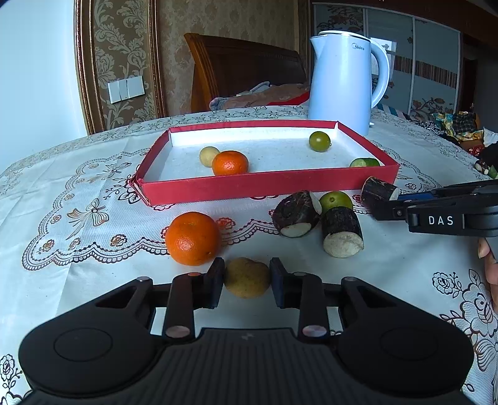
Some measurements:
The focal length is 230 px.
Question: Scanning the picture right to left like Arabic text, which would you reach first, the large orange at x=193, y=238 or the white electric kettle?
Answer: the white electric kettle

Question: With image rows numbered from the top starting at zero, is the row number of the yellowish fruit at x=208, y=155 smaller than that of the white electric kettle?
Answer: no

Question: If the gripper ignored the item closer to the image's bottom edge, which of the green fruit at x=336, y=201 or the white electric kettle would it pick?
Answer: the white electric kettle

Question: If a box is put right beside the yellowish fruit at x=208, y=155 on its left-hand side in the picture, is it horizontally closer to the white electric kettle than the yellowish fruit at x=208, y=155 is?
Answer: no

Question: Suppose each object is pasted where the other one was. Is the green tomato at x=320, y=141 now to the left or right of the yellowish fruit at x=208, y=155?
Answer: left

